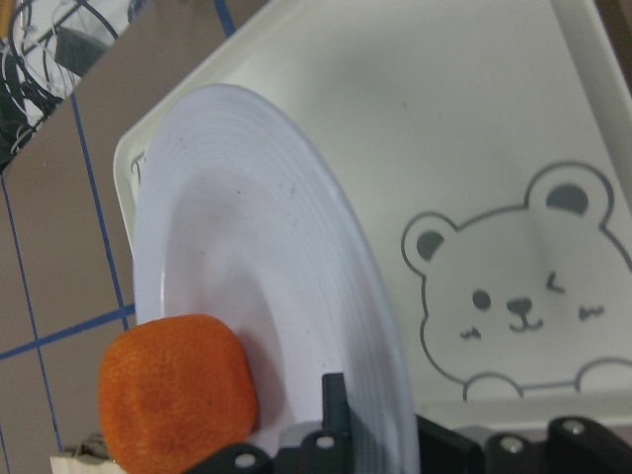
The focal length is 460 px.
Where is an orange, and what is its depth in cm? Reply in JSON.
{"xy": [178, 390], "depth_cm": 26.0}
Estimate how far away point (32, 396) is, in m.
0.641
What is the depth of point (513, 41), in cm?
21.2
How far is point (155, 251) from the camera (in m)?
0.296
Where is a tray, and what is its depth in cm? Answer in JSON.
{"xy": [444, 128], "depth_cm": 23.6}
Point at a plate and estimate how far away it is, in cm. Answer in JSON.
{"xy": [257, 247], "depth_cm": 22.7}
